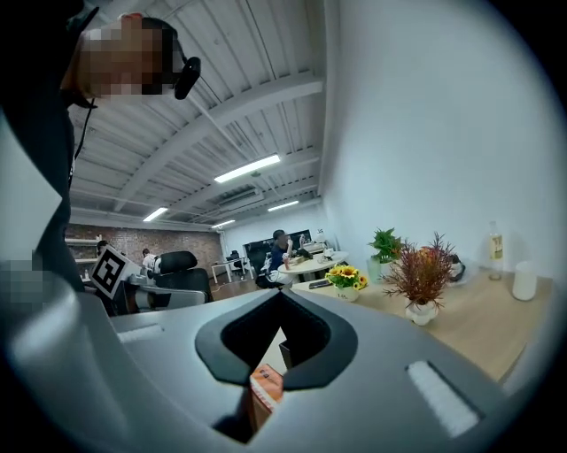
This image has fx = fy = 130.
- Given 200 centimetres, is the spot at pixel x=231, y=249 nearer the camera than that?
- nope
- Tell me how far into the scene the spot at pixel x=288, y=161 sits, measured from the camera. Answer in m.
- roughly 2.911 metres
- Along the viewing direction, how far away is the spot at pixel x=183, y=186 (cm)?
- roughly 276.2 centimetres
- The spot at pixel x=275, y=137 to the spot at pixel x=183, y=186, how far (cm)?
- roughly 245.4 centimetres
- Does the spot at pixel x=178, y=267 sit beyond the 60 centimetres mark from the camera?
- yep
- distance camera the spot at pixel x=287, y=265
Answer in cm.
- roughly 161.5 centimetres
